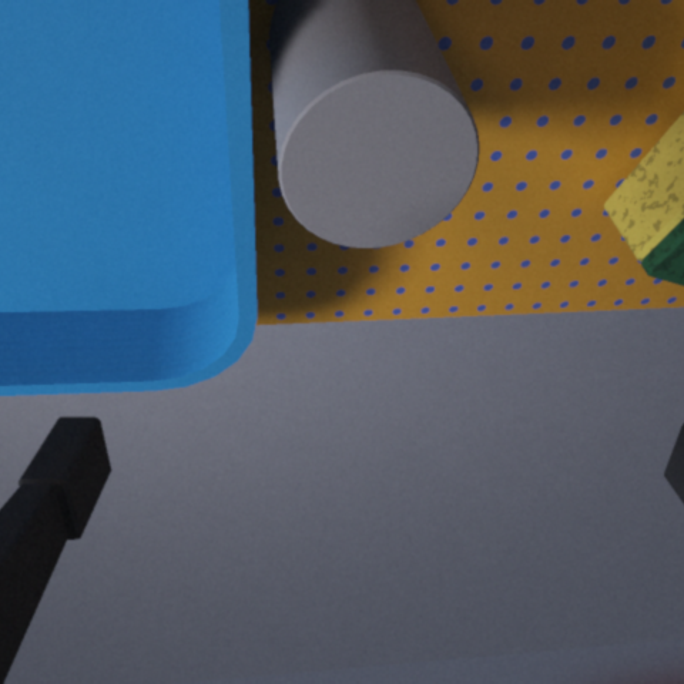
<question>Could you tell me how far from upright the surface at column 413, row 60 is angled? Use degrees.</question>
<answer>Approximately 0°</answer>
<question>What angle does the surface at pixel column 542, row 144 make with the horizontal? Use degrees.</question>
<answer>Approximately 0°</answer>
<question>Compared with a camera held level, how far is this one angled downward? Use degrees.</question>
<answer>Approximately 41°</answer>
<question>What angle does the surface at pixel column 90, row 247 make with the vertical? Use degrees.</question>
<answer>Approximately 90°</answer>
